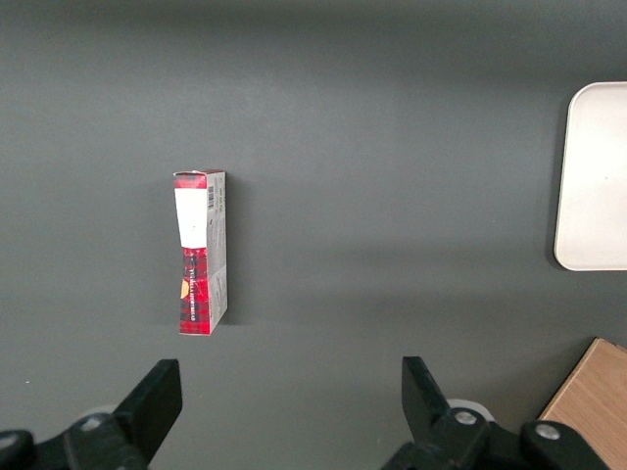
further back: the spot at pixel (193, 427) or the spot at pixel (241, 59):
The spot at pixel (193, 427).
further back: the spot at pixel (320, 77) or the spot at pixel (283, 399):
The spot at pixel (283, 399).
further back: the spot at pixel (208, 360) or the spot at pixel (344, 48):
The spot at pixel (208, 360).
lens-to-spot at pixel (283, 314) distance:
22.0 inches.
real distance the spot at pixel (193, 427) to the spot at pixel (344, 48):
23.6 inches.
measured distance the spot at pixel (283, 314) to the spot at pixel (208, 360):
5.4 inches.
